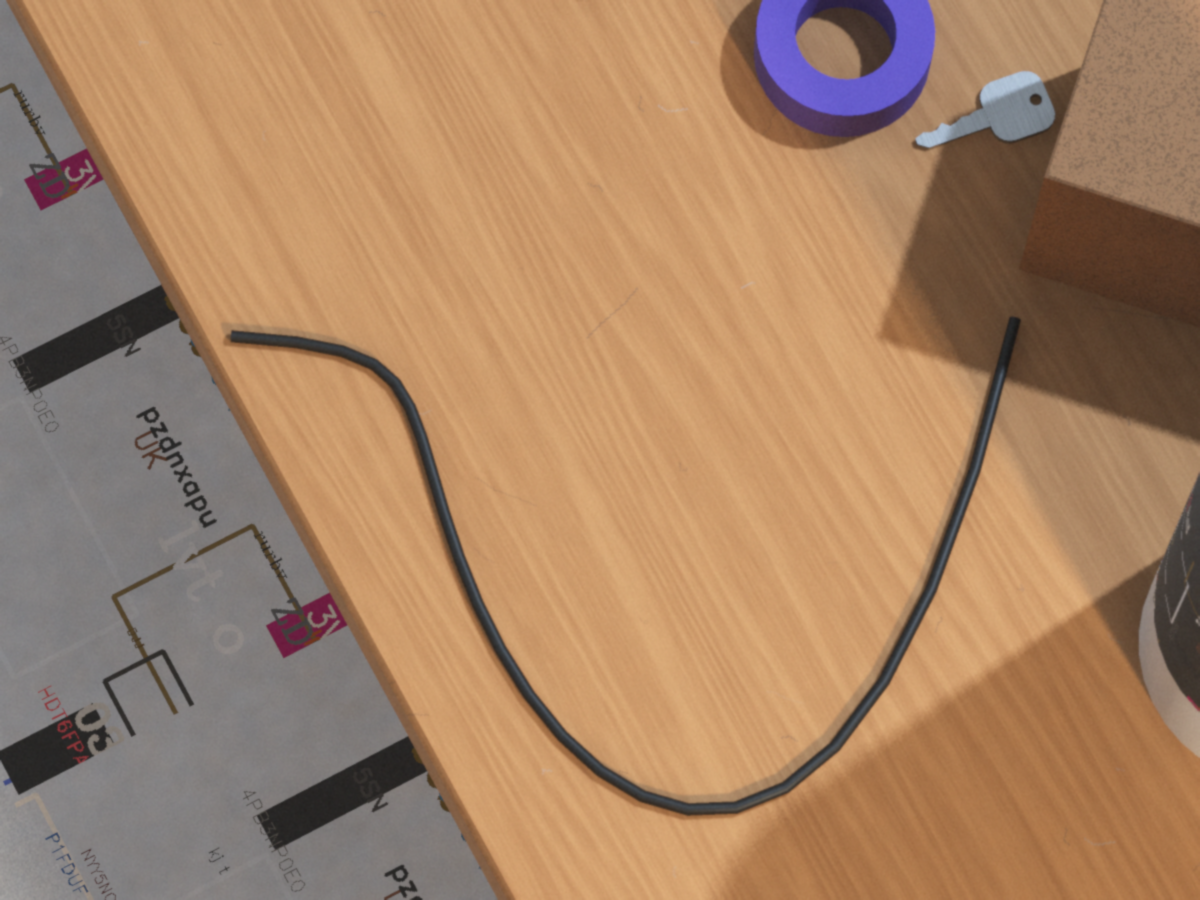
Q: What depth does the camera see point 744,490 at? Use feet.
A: Approximately 5.3 feet.
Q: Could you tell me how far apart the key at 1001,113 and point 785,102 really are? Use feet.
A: They're about 0.2 feet apart.
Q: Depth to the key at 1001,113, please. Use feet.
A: Roughly 5.5 feet.
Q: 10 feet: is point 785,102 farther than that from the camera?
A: No
